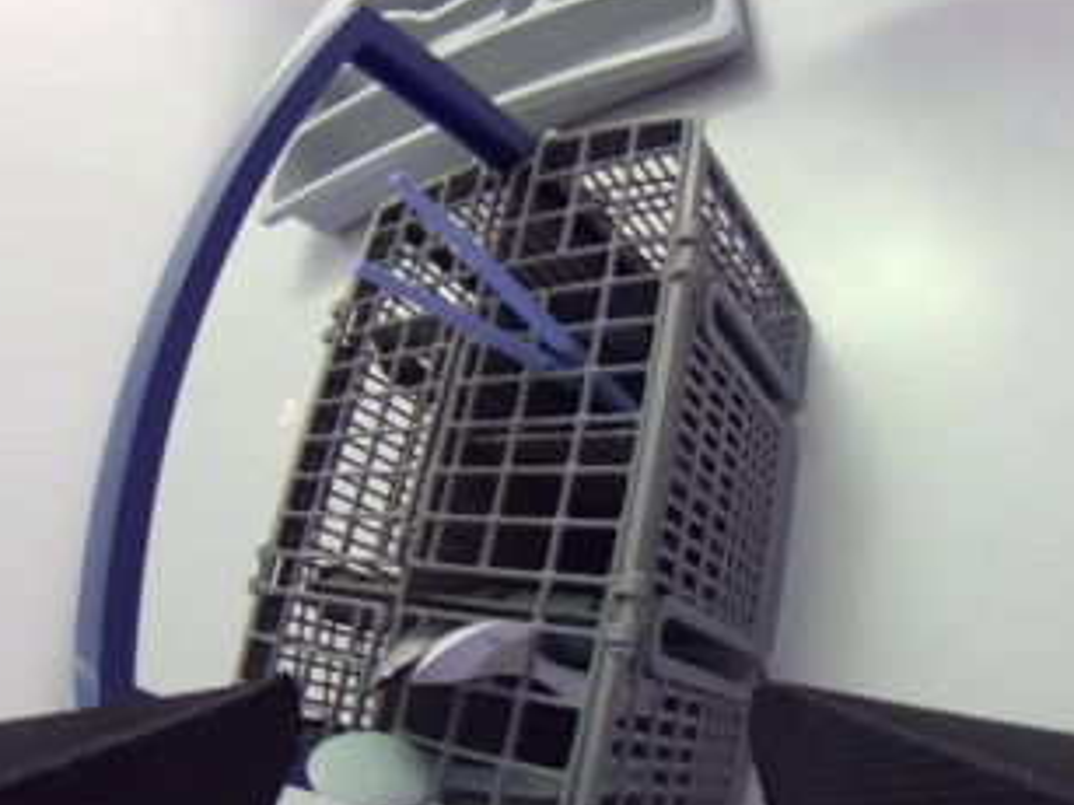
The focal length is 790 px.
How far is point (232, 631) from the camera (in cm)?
47.5
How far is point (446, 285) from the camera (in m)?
0.265
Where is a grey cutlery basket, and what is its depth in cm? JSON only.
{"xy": [498, 498], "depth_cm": 21.6}
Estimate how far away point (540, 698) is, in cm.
18.9
